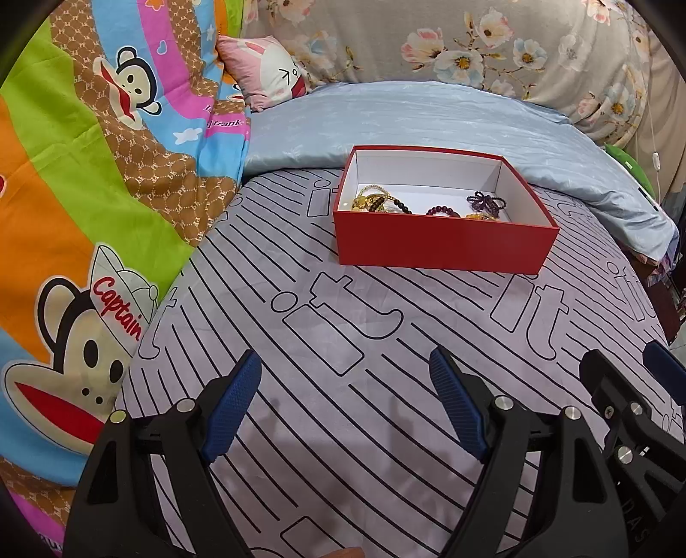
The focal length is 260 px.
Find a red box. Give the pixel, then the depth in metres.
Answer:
(441,247), 0.234 metres

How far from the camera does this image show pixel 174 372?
0.197 m

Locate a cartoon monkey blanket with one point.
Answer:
(86, 193)

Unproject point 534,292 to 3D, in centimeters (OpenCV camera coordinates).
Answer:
(20.0, 1.4, 22.3)

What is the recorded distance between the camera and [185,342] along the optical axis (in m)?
0.218

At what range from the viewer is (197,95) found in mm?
477

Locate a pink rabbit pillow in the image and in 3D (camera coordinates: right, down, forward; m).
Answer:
(266,69), at (-0.266, -0.726, 0.674)

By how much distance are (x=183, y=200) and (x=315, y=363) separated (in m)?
0.368

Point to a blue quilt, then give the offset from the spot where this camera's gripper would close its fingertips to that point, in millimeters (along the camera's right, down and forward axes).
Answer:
[428, 115], offset (220, -453, 428)

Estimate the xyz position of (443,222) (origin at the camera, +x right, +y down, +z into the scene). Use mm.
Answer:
(86, -48, 213)

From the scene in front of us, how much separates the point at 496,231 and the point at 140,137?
51.1 centimetres

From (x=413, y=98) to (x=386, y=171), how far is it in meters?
0.596

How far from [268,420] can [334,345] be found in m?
0.081

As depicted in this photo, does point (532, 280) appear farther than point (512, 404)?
Yes

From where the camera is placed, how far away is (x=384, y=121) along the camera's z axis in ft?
1.692

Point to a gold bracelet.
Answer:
(367, 199)

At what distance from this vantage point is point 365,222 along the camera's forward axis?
0.228m

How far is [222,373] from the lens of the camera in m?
0.198

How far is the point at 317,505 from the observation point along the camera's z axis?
0.417 ft

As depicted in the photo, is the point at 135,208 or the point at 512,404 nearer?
the point at 512,404

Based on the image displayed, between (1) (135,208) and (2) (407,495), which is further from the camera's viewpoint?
(1) (135,208)

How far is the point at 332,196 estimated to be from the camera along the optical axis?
369mm
